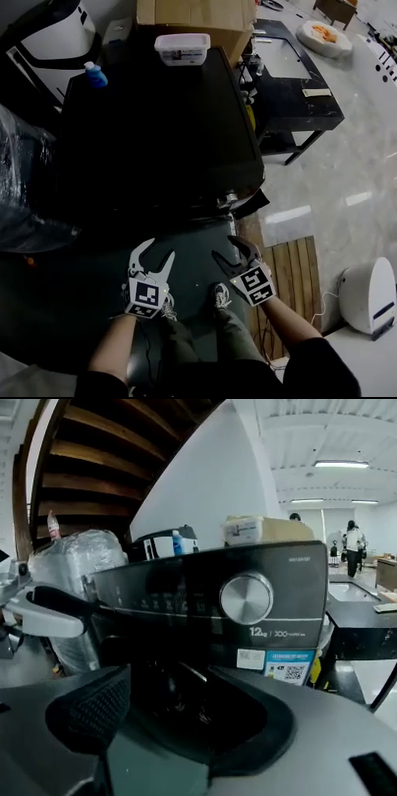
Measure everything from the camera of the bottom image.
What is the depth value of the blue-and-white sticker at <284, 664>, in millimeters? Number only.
199
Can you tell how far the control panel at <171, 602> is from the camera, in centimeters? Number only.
23.6
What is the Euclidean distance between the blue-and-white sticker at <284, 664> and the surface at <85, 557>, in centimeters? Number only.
90.1
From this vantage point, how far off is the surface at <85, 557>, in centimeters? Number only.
63.0
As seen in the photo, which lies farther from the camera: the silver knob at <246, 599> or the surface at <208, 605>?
surface at <208, 605>
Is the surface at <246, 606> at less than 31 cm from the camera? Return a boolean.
True
